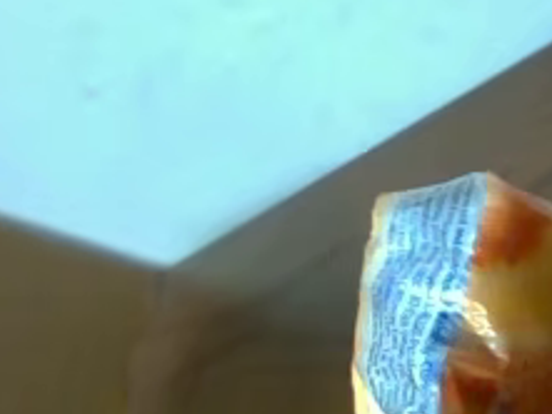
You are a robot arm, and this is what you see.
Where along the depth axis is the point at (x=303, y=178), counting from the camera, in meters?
0.608
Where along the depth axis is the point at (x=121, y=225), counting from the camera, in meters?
0.835
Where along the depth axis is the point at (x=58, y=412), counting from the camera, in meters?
0.858
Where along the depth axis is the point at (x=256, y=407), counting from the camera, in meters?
0.553
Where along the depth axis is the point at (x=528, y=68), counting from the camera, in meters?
0.391
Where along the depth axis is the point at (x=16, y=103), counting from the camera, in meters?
0.635
